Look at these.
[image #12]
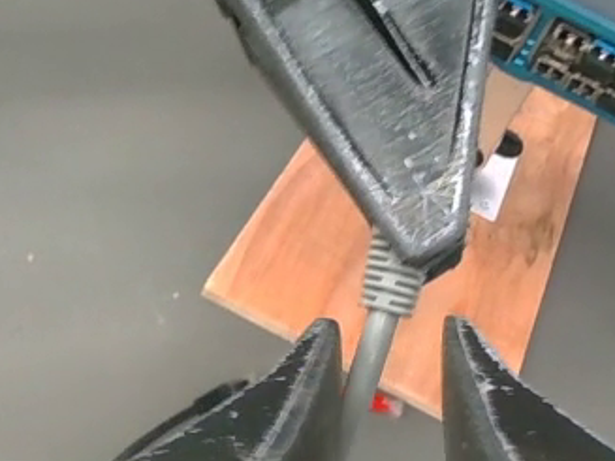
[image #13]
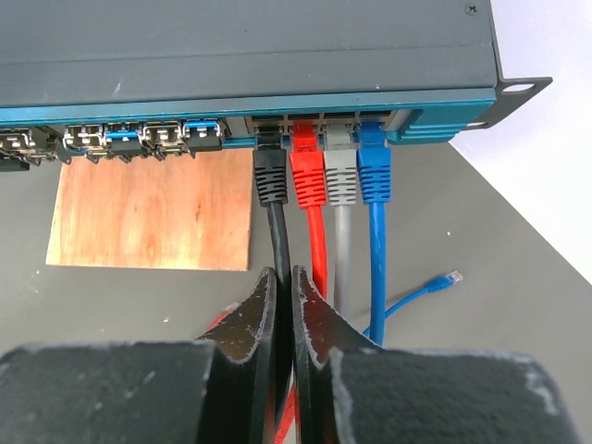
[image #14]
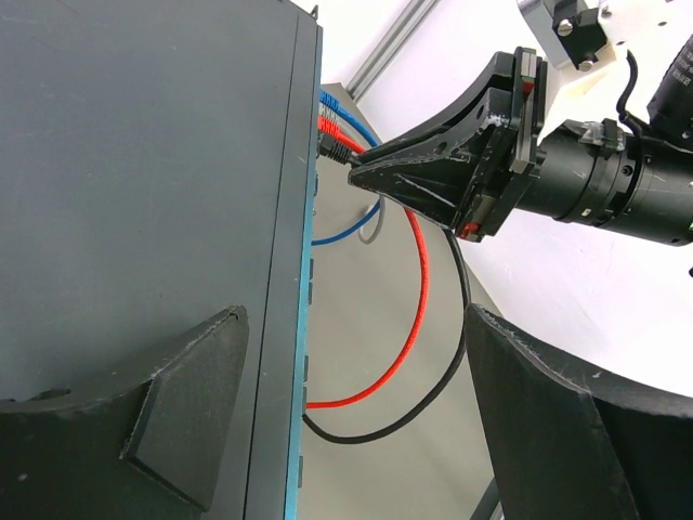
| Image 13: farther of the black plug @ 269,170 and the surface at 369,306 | surface at 369,306 |
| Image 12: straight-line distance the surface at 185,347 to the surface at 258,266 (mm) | 74 |
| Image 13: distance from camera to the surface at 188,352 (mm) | 37 |
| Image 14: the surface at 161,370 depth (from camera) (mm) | 88 |
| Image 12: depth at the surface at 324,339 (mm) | 133 |
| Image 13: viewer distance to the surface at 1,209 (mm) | 412 |
